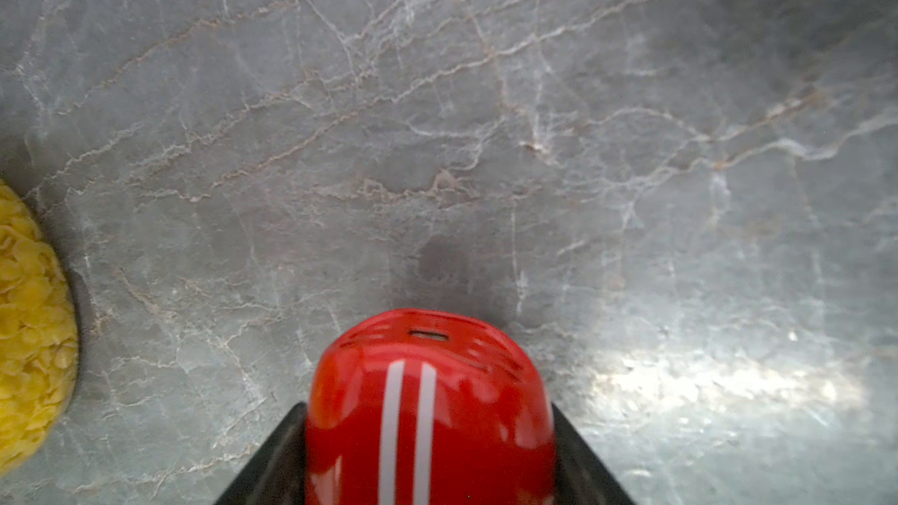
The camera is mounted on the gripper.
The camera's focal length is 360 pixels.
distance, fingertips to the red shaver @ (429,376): 3.4 centimeters.
